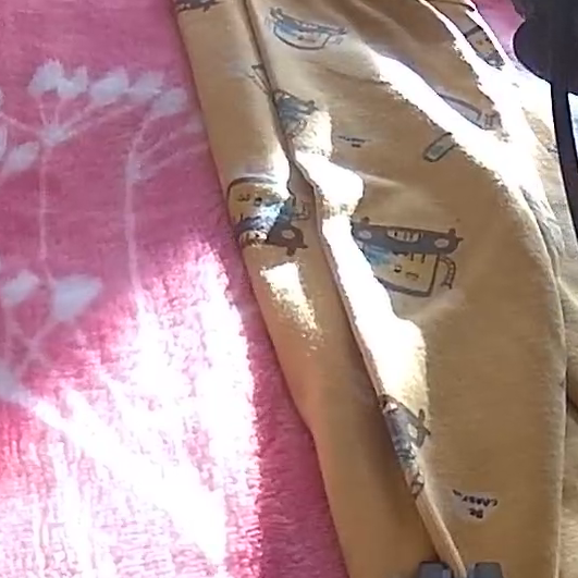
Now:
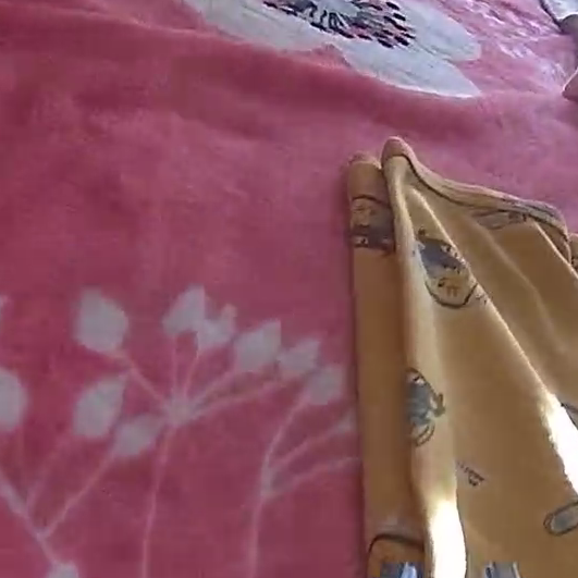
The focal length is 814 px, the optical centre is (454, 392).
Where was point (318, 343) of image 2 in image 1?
[159, 77]
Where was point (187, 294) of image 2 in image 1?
[45, 66]
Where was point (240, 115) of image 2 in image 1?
out of view
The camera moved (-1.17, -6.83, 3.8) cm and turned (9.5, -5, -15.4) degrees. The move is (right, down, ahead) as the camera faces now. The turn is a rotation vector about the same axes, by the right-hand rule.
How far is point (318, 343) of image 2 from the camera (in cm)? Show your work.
Match in image 1: (159, 77)
Lens distortion: too large to triangulate
Depth by eye ≈ 22.9 cm
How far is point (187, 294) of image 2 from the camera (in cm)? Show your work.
Match in image 1: (45, 66)
Lens distortion: too large to triangulate
Depth by eye ≈ 21.1 cm
